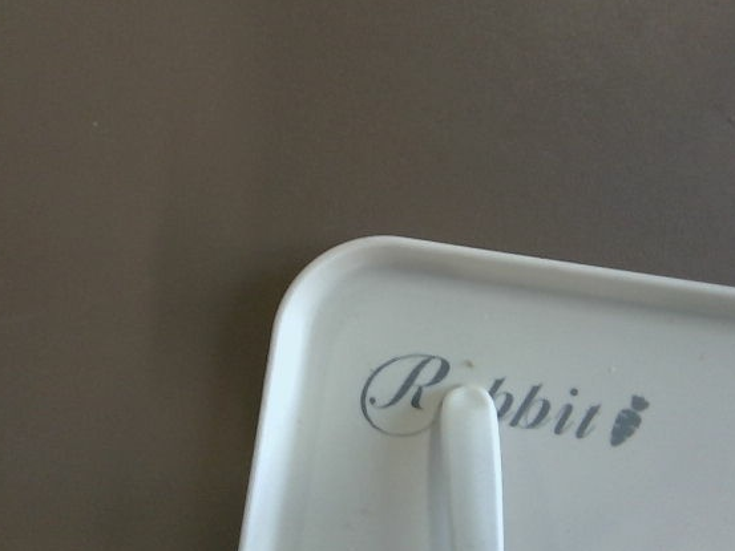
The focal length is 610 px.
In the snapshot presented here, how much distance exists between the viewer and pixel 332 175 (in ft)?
0.666

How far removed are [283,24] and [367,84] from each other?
3.5 centimetres

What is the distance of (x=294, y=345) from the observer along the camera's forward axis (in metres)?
0.196

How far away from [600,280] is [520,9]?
9.0 cm

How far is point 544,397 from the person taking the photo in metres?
0.193

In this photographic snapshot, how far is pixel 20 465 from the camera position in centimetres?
21.5

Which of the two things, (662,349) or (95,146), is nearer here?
(662,349)

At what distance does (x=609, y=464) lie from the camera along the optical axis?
19.1 cm

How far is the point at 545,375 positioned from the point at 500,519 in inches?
1.88

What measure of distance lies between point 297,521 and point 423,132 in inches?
5.25

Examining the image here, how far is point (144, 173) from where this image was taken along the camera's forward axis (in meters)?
0.210

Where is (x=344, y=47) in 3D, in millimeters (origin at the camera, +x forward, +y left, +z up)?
(203, 7, 76)

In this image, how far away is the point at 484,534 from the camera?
0.194m

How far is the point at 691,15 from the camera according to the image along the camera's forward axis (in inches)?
7.48

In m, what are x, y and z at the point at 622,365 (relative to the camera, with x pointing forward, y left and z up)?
(0.190, -0.079, -0.028)

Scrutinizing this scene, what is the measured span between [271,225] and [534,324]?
0.300 feet

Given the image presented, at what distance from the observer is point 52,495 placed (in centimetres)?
21.4

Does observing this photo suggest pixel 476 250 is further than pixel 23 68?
No

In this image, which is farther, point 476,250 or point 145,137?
point 145,137

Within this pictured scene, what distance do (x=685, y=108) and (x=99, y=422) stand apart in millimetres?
218

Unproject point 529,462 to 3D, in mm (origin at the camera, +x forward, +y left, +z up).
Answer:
(193, -51, -59)
